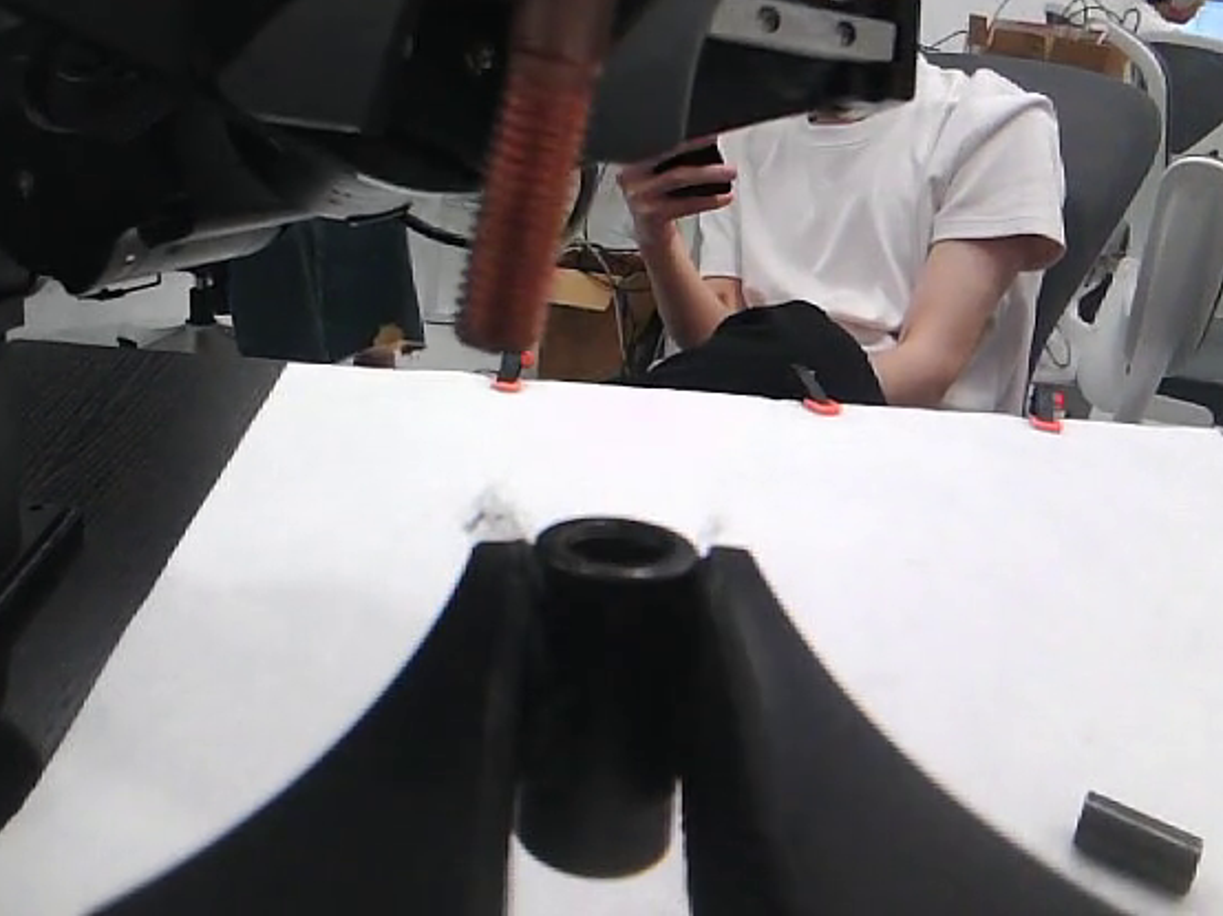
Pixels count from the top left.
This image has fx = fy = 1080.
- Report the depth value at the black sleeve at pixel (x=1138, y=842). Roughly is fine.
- 0.32 m
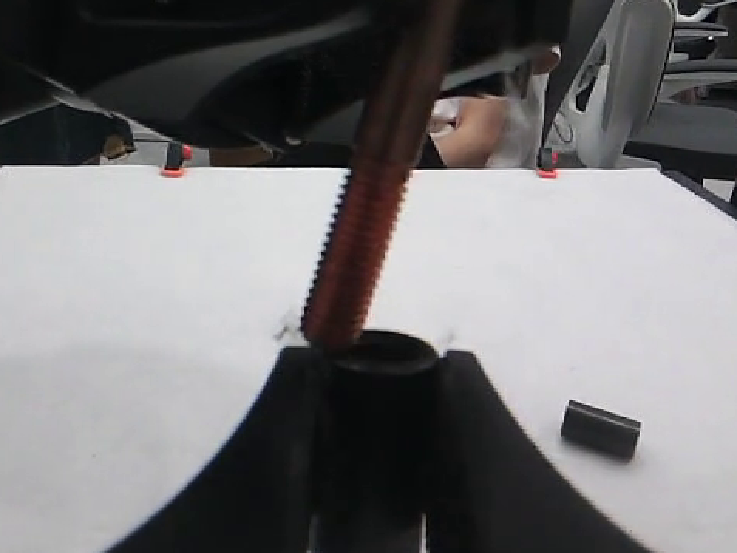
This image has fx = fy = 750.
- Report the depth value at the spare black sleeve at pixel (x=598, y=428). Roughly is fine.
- 0.35 m
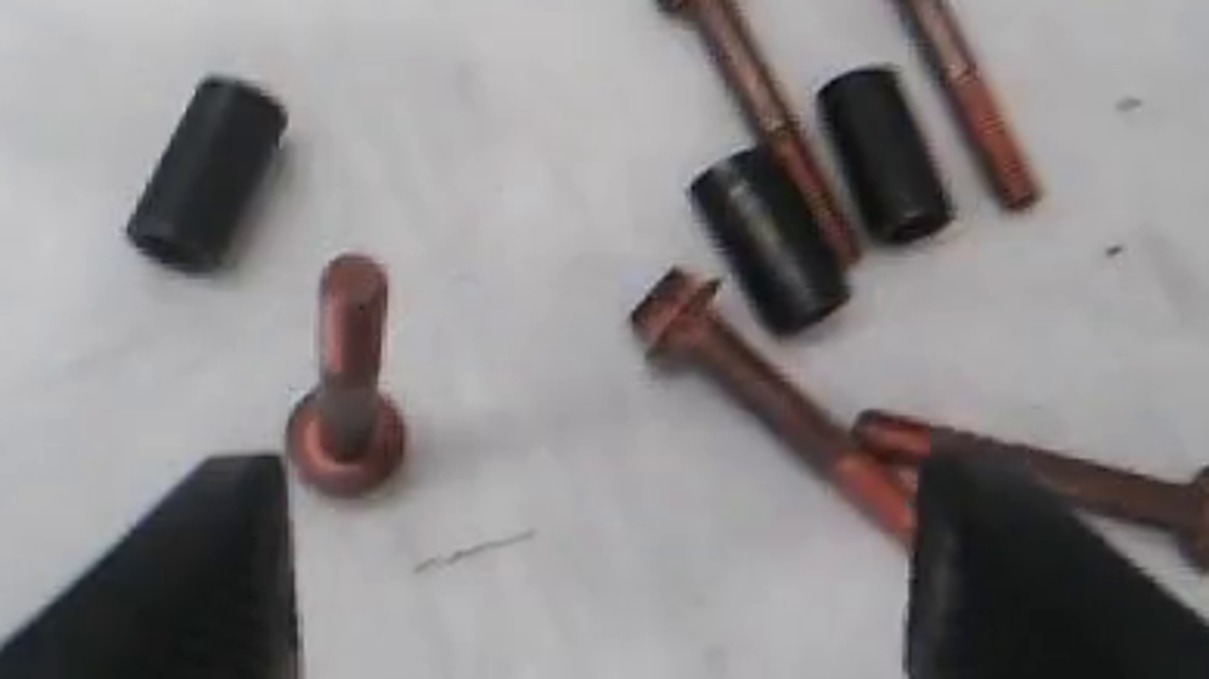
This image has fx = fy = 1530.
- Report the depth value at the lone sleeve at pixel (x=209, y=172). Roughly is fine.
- 0.27 m
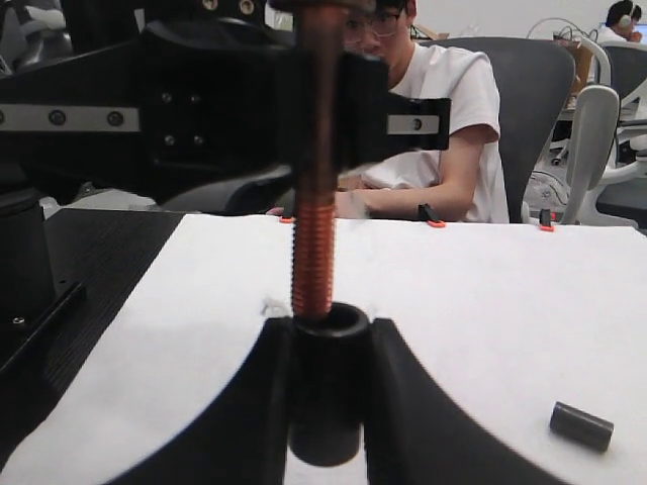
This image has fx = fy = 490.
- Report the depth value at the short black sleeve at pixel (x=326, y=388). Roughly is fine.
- 0.10 m
